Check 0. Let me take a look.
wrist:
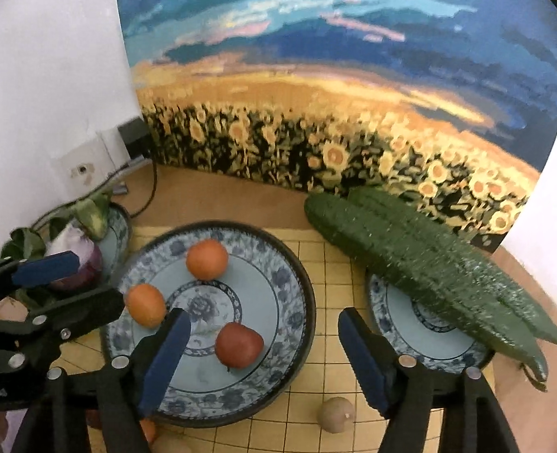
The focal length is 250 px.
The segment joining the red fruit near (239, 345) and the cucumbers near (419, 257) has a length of 5 inches.
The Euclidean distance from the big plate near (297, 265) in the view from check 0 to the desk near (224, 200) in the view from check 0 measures 5 inches.
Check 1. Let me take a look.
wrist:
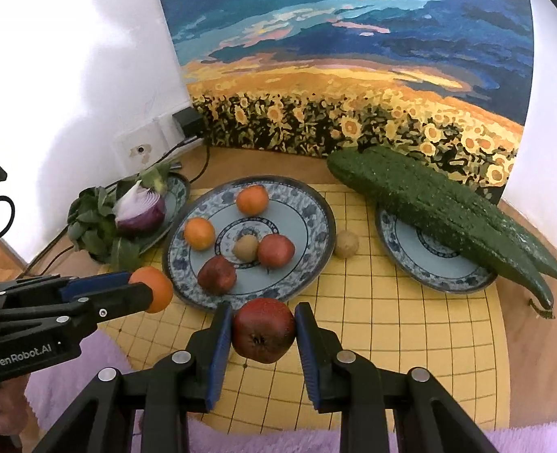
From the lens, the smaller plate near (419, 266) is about 8 inches away.
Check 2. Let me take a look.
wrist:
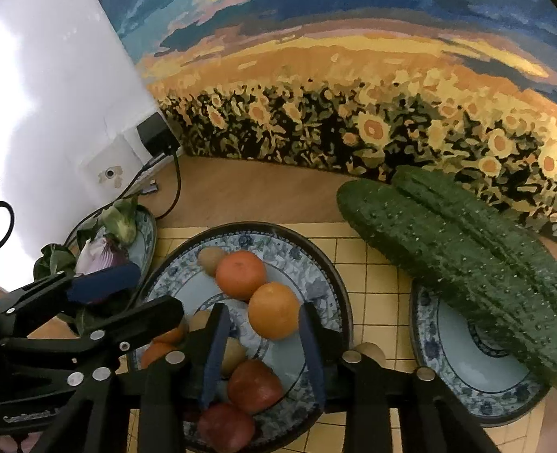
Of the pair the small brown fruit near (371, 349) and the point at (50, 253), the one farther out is the point at (50, 253).
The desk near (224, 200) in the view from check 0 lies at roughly 11 inches from the camera.
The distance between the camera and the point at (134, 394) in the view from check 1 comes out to 2 inches.
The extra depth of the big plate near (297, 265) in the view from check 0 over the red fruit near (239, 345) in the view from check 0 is 2 inches.
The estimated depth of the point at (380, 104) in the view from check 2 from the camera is 6 inches.
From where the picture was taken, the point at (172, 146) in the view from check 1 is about 17 inches away.
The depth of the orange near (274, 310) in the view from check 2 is 5 inches.
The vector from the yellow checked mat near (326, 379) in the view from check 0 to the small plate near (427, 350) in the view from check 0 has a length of 3 inches.
